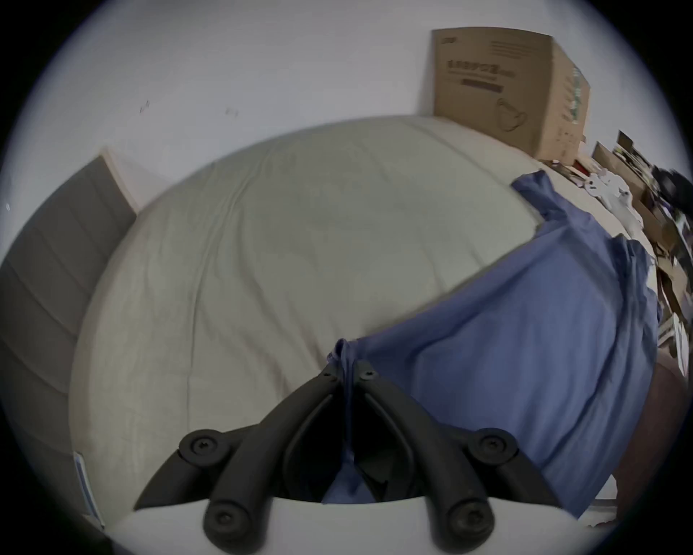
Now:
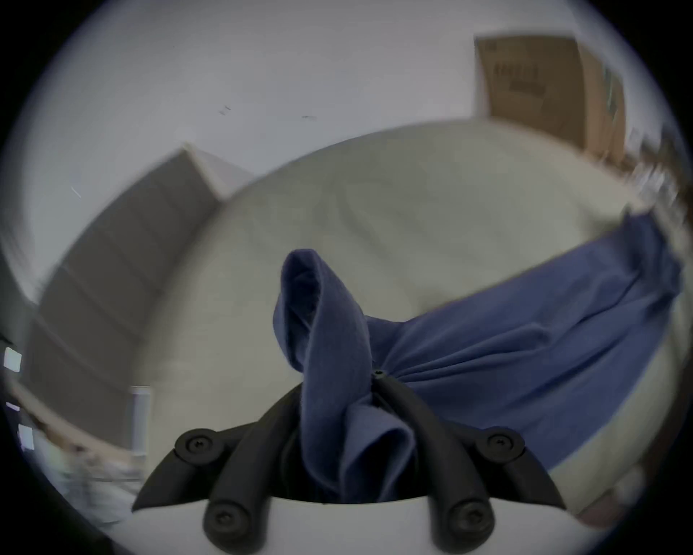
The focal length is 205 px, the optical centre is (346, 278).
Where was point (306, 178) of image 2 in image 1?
[218, 186]
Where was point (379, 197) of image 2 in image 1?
[287, 218]
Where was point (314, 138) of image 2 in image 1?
[235, 137]
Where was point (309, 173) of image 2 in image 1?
[224, 179]
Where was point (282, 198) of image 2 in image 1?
[188, 213]
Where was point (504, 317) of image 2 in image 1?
hidden
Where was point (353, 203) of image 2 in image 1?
[255, 226]
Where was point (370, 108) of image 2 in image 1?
[301, 103]
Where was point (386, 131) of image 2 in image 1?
[316, 128]
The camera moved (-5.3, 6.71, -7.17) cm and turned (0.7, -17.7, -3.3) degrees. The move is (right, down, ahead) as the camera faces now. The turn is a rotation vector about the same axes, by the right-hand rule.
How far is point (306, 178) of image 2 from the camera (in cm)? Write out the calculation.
Same point in image 1: (218, 186)
Lens distortion: too large to triangulate
Estimated depth ≈ 64.9 cm
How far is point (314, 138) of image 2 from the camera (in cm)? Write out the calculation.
Same point in image 1: (235, 137)
Lens distortion: too large to triangulate
Estimated depth ≈ 79.1 cm
